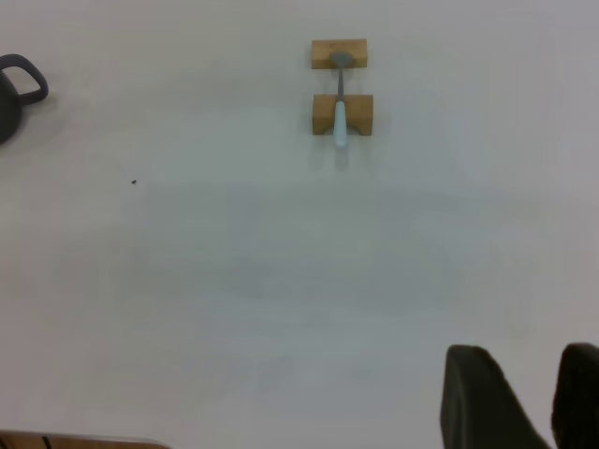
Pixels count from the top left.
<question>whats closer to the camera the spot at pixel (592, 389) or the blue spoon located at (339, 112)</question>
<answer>spot at pixel (592, 389)</answer>
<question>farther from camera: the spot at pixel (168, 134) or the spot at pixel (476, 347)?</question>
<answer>spot at pixel (168, 134)</answer>
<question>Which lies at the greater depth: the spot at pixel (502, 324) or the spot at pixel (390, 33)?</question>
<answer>spot at pixel (390, 33)</answer>
